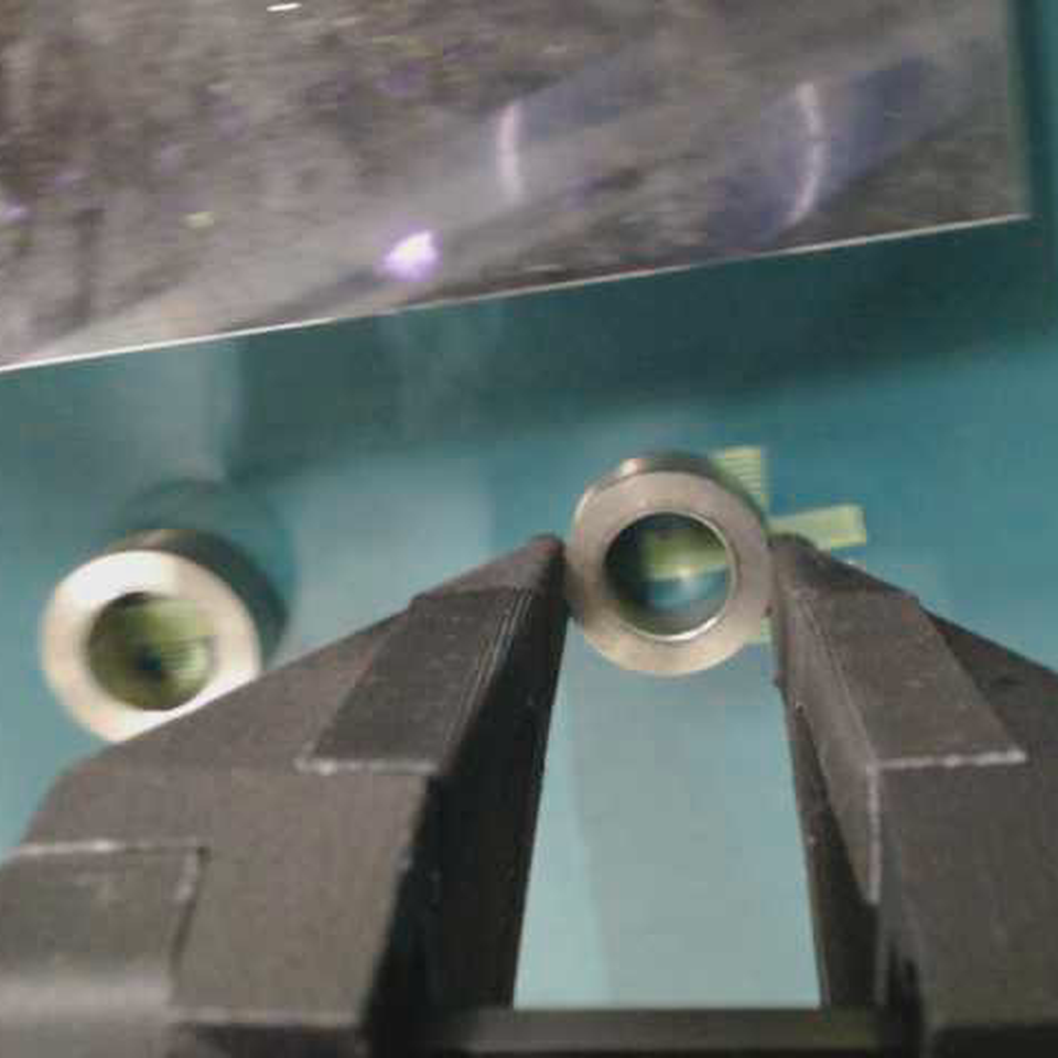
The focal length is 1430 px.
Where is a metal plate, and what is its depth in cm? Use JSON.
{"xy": [208, 166], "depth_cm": 13.7}
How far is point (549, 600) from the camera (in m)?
0.144
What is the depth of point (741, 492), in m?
0.165
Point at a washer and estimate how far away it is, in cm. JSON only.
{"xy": [673, 494], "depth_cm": 16.3}
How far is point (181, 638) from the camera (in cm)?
17.8
